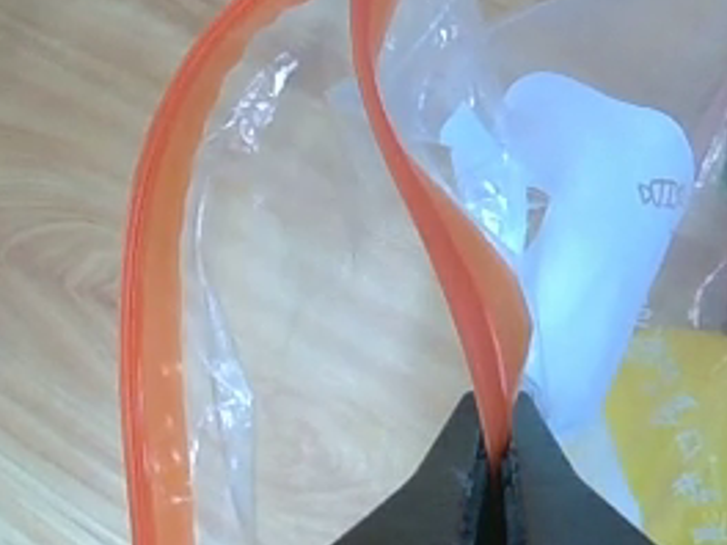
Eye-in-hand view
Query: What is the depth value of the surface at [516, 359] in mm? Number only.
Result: 131
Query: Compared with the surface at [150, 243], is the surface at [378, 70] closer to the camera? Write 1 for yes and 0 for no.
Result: 1
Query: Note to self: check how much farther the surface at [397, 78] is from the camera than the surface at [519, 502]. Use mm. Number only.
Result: 57
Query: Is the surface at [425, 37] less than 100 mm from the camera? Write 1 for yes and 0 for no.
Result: 0
